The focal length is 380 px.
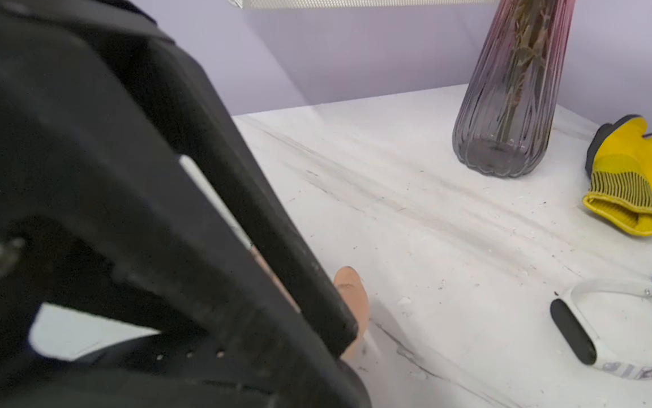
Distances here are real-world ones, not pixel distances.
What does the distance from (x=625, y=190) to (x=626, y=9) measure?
0.311 m

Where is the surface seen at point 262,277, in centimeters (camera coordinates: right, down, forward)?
(-1.0, 1.2, 6.6)

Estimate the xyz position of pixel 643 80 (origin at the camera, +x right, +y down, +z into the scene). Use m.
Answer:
(0.429, -0.155, 0.478)

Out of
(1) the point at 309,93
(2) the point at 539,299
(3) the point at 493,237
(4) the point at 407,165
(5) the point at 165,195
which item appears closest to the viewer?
(5) the point at 165,195

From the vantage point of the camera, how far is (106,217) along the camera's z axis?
0.051m

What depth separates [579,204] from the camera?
36.5 cm

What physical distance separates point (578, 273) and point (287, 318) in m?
0.313

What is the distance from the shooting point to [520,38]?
0.342m

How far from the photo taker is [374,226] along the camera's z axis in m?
0.343

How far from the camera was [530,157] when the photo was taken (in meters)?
0.390

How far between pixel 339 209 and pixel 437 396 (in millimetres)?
184

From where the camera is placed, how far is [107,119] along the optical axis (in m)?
0.054

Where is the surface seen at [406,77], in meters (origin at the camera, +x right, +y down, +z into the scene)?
(0.139, -0.198, 0.638)

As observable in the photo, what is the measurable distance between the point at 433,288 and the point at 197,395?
0.238 m

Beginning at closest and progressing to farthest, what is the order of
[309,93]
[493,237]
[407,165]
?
1. [493,237]
2. [407,165]
3. [309,93]

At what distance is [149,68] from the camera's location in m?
0.087

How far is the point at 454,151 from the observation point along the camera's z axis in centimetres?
43.7

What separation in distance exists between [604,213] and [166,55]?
381 mm

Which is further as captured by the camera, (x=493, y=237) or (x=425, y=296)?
(x=493, y=237)

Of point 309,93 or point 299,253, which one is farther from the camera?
point 309,93

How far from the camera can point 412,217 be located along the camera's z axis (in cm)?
35.2

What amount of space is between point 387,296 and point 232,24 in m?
0.403

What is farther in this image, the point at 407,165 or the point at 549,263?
the point at 407,165
